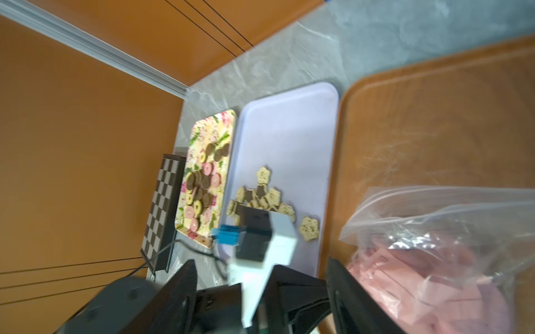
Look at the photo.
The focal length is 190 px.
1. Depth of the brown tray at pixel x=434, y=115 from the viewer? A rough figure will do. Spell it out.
nineteen centimetres
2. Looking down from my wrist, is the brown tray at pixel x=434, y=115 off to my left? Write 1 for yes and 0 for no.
0
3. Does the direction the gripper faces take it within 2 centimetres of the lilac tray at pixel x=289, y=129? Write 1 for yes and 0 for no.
0
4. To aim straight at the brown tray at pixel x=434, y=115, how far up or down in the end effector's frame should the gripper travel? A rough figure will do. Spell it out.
up by four centimetres
